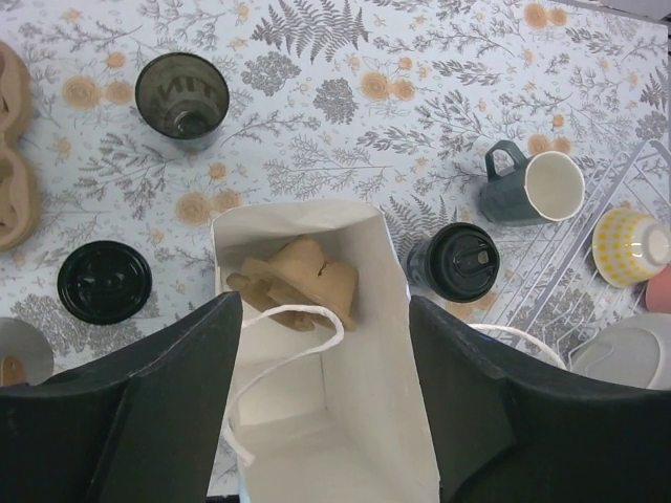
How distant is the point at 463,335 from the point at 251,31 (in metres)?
0.531

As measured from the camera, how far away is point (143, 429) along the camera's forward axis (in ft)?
0.239

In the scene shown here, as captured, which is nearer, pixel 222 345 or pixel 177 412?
pixel 177 412

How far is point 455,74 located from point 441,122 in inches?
2.92

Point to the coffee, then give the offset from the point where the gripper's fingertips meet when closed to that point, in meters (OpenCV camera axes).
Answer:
(460,263), offset (0.147, -0.009, 0.298)

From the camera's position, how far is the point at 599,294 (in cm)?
61.2

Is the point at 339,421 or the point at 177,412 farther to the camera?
the point at 339,421

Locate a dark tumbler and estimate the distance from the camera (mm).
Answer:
[180,94], 470 mm

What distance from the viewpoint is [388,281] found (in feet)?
0.932

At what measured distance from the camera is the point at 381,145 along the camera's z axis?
1.797 ft

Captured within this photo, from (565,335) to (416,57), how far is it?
1.487 feet

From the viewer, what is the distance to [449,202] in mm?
566

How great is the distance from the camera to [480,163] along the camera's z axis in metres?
0.580

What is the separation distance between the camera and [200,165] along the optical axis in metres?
0.495

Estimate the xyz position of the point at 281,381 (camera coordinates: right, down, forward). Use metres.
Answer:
(-0.056, 0.155, 0.503)

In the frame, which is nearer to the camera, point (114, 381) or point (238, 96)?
point (114, 381)

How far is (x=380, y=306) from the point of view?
30.9 centimetres

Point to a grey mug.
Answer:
(535, 188)

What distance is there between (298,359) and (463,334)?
0.427 meters

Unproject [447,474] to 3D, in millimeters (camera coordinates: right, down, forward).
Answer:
(30, 56, 103)
